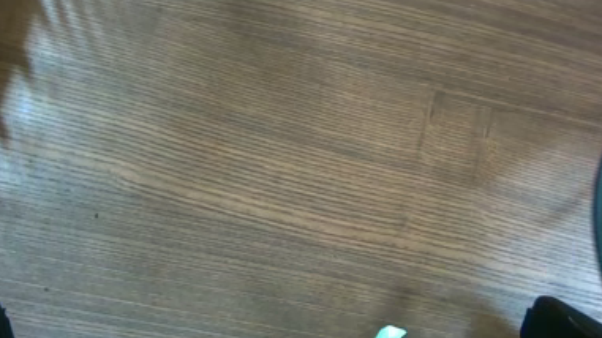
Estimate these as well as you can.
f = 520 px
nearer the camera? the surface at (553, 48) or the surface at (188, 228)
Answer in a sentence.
Of the surface at (553, 48) and the surface at (188, 228), the lower depth value goes to the surface at (188, 228).

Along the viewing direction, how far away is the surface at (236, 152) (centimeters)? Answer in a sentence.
The surface at (236, 152) appears at a camera distance of 28.1 centimeters.

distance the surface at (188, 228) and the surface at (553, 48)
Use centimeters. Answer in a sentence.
distance from the surface at (188, 228) to the surface at (553, 48) is roughly 24.3 centimeters

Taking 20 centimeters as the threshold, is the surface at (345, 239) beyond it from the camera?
yes

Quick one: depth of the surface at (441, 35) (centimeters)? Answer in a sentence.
The distance from the camera to the surface at (441, 35) comes out to 30.6 centimeters.

